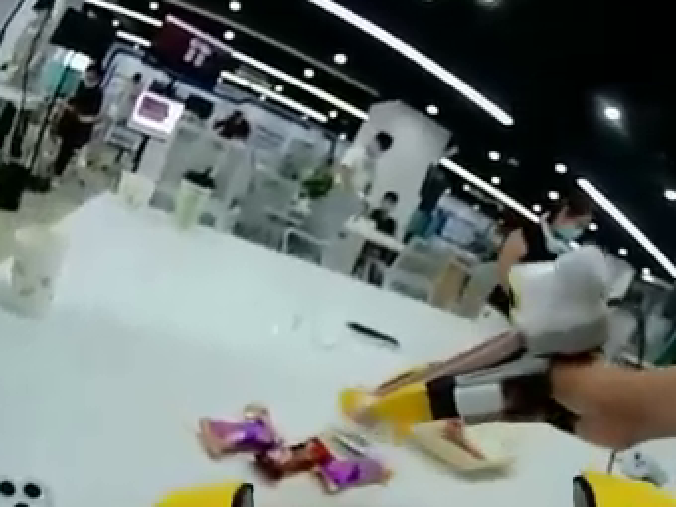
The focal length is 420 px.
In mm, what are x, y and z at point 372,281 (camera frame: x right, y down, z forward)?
(281, 226, 3424)

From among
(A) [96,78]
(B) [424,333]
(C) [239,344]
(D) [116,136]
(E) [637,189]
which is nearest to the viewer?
(C) [239,344]

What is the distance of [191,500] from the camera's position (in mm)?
93

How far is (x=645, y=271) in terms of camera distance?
14.597ft

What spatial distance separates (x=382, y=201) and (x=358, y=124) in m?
1.131

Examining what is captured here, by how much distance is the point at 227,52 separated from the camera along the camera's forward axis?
2.702 m

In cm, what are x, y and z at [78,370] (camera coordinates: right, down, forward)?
(-26.5, 10.9, 35.4)

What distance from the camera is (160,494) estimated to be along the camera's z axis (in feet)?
0.872

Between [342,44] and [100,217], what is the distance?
511.8 centimetres

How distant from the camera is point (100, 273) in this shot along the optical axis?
58.3 centimetres

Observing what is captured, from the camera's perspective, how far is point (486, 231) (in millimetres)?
4984

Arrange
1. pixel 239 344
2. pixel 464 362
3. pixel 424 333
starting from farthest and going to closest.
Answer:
pixel 424 333
pixel 239 344
pixel 464 362

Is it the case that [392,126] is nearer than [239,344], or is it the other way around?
[239,344]

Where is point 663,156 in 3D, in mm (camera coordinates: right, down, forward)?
(3193, -1070, 3238)

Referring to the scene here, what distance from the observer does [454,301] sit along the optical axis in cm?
380.6

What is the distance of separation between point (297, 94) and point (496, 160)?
2.794m

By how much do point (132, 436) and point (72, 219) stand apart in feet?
1.948

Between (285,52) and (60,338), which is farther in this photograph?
(285,52)

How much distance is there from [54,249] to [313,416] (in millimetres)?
367

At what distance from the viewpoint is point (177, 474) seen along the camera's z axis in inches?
11.66

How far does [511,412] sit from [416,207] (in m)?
4.645

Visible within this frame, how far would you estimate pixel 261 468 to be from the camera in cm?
34.8

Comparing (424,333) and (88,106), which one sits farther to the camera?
(88,106)
